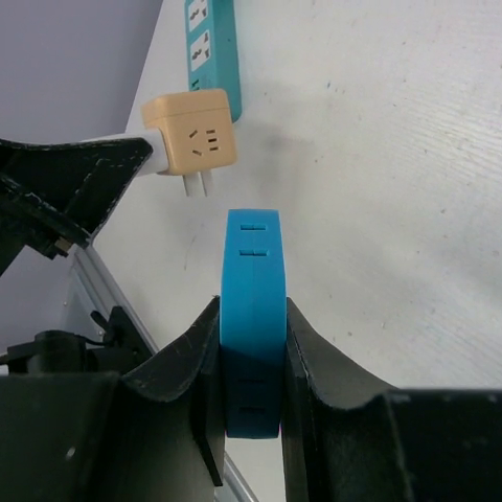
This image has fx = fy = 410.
How far is the beige cube socket from where the picture was taken, in centimeters? Format: JSON
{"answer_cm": 29.8}
How wide does the beige cube socket measure, in centimeters? Format: JSON
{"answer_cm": 5.3}
I want to know how far the teal power strip located at (x=210, y=18) is from the camera. Measure in centimeters. Format: JSON
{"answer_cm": 42.0}
What distance separates the teal power strip located at (x=210, y=18) from the beige cube socket located at (x=194, y=122), in centimeters? Format: JSON
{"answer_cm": 19.3}
